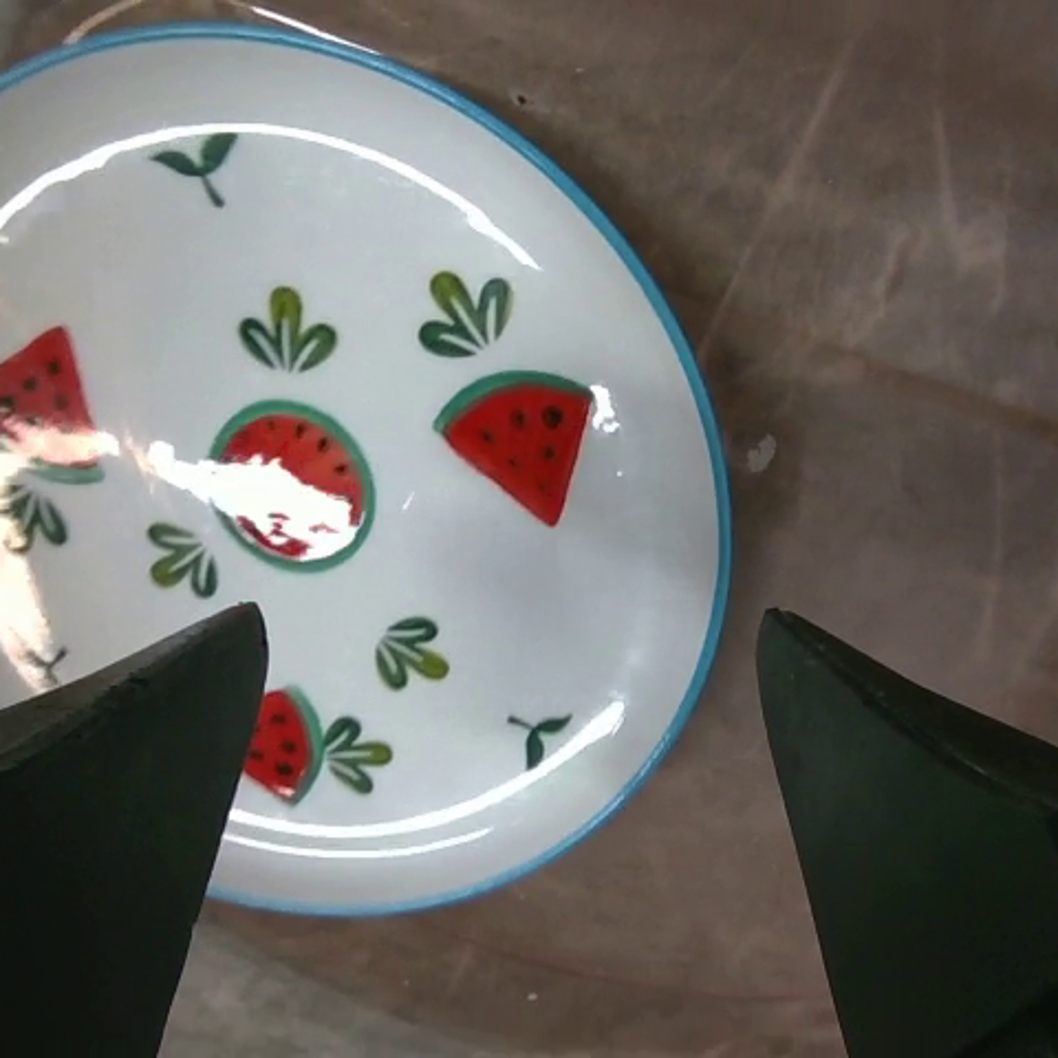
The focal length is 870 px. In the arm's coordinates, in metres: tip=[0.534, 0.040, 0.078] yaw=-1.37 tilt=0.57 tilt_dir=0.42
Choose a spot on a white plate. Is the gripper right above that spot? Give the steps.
White plate: at (195, 263)
Going straight down, the gripper lands at: (545, 538)
Offset right in the picture ≈ -0.075 m
Offset up in the picture ≈ 0.059 m
Picture right, in the arm's axes = (cos(yaw), sin(yaw)) = (cos(-1.37), sin(-1.37)) = (0.199, -0.980)
Picture up, in the arm's axes = (-sin(yaw), cos(yaw)) = (0.980, 0.199)
Move = offset right × picture right + offset up × picture up = -0.075 × (0.199, -0.980) + 0.059 × (0.980, 0.199) = (0.043, 0.085) m
Goal = tip + move = (0.534, 0.040) + (0.043, 0.085) = (0.577, 0.125) m
Length of the move = √(0.043² + 0.085²) = 0.095 m
Lined up (within 0.02 m)? 0.095 ≥ 0.02, so no
